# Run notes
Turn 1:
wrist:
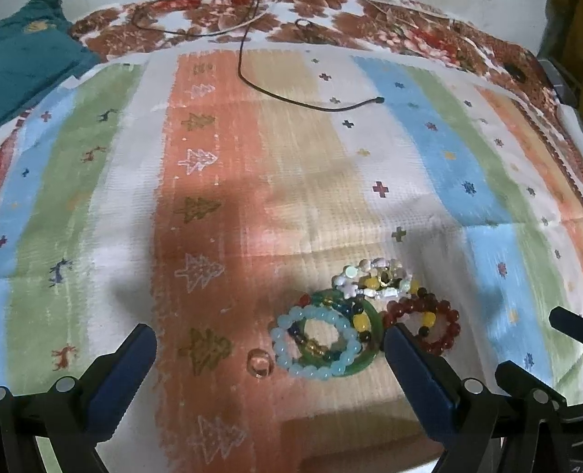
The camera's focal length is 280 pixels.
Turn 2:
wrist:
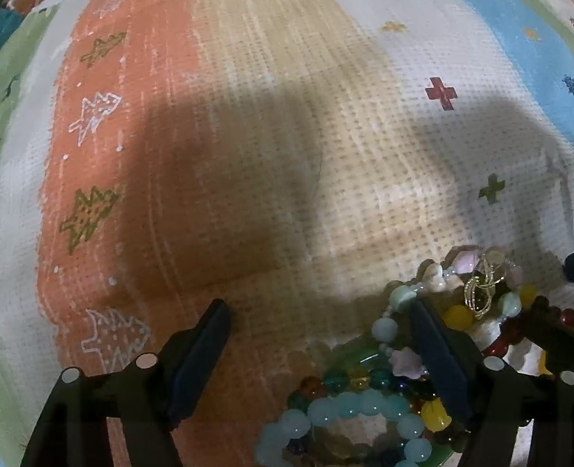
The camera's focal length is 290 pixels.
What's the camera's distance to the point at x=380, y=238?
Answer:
Approximately 11.2 cm
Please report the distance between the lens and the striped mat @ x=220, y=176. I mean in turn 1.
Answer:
Approximately 27.6 cm
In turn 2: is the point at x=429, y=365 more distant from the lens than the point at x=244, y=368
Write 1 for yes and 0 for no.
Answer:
0
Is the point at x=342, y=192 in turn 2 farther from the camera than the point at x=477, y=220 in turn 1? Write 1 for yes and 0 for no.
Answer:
0
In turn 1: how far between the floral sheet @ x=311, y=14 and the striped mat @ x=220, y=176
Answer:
Approximately 54.2 cm
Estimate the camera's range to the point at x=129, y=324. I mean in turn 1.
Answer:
Approximately 19.2 cm
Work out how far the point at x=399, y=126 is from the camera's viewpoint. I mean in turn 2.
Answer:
Approximately 11.9 cm
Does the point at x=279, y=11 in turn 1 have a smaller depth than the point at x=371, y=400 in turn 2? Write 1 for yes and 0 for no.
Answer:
0
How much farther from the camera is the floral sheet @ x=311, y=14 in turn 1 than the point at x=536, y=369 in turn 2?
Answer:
42.5 cm
